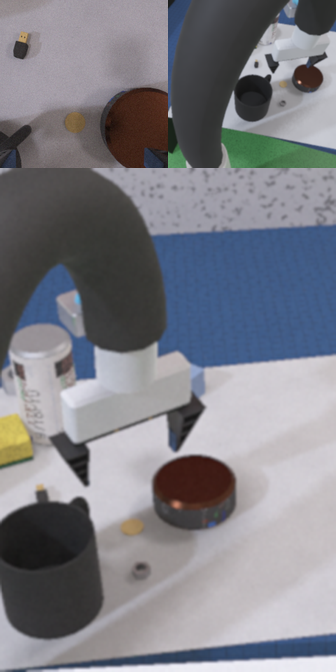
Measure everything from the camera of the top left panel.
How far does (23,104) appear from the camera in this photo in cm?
21.4

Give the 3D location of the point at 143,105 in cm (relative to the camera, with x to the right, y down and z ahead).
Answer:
(5.8, 2.1, 19.1)

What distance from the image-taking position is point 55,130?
0.22 meters

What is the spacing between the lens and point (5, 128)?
8.32 inches

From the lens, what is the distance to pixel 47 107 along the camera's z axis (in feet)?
0.71

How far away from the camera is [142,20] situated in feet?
0.76

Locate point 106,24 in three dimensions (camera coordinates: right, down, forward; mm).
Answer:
(26, -69, 227)

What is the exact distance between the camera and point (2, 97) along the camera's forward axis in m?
0.21

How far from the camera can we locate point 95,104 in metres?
0.22

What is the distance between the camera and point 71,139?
8.58 inches

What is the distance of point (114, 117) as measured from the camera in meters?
0.19
